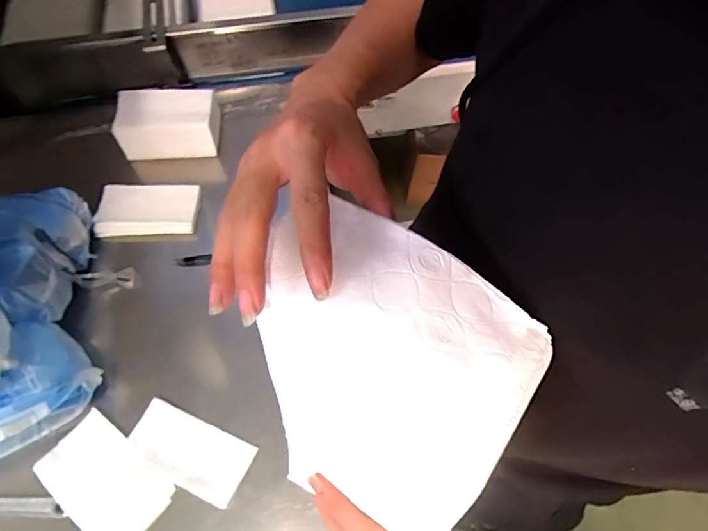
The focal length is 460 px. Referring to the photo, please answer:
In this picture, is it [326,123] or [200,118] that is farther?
[200,118]

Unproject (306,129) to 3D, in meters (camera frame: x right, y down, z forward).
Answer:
(-0.026, -0.075, 0.255)

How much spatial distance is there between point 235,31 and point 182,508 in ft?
2.788

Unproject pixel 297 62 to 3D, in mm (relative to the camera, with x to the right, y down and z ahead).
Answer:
(-128, -466, 1065)

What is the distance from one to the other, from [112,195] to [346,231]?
2.027ft

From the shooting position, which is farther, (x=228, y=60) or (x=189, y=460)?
(x=228, y=60)

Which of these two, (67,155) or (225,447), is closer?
(225,447)

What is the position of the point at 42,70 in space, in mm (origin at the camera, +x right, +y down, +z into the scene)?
(-594, -373, 886)

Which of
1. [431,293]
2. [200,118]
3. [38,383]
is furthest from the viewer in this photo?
[200,118]

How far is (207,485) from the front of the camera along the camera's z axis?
22.71 inches

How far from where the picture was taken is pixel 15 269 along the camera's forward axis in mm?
582

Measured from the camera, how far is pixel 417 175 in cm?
178.5

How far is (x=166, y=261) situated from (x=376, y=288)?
57.0 centimetres

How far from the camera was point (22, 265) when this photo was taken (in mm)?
587

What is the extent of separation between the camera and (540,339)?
0.816 ft

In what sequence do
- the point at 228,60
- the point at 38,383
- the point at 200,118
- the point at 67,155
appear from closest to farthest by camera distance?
the point at 38,383 < the point at 200,118 < the point at 67,155 < the point at 228,60

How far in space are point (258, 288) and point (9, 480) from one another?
2.258ft

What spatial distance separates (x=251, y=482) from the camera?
585mm

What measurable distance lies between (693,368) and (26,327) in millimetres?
664

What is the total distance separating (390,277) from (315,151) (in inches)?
3.12

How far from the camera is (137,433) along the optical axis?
585mm

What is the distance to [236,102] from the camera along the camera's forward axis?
2.978ft

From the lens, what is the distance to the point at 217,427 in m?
0.608
